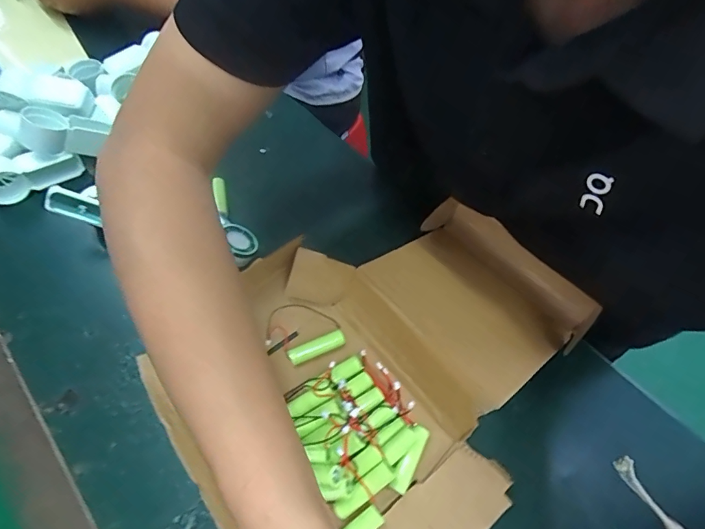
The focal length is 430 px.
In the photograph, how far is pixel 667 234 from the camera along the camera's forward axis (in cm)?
19.3

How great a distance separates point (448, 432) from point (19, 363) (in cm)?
35.9

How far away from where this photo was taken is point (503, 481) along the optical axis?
1.041ft

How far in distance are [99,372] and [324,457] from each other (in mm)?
205

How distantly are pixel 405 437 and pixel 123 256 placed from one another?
231 millimetres

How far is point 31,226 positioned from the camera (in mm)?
445

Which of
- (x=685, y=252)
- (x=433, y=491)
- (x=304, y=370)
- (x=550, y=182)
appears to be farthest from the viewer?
(x=304, y=370)

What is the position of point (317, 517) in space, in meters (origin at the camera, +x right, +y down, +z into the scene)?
(-0.016, 0.114, 0.192)

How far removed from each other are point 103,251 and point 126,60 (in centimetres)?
24.5

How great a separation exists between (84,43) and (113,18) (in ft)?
0.234

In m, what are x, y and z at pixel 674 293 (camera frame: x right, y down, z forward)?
(0.161, 0.015, 0.214)

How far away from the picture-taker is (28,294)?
0.400 m

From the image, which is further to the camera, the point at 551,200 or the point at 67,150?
the point at 67,150

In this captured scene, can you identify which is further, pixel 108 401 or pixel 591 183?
pixel 108 401

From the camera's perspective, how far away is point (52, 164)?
44.0 cm

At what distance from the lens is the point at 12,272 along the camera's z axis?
1.347 ft

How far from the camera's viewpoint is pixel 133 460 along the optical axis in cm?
32.2

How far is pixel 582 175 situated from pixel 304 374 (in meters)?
0.255

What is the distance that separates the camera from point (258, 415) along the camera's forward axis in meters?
0.213

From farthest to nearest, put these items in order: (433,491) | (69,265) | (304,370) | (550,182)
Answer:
(69,265)
(304,370)
(433,491)
(550,182)

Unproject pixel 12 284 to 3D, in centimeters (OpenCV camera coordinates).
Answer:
(-32.2, 1.9, 40.3)

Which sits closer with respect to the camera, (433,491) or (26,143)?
(433,491)

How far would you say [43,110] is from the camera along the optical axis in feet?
1.432
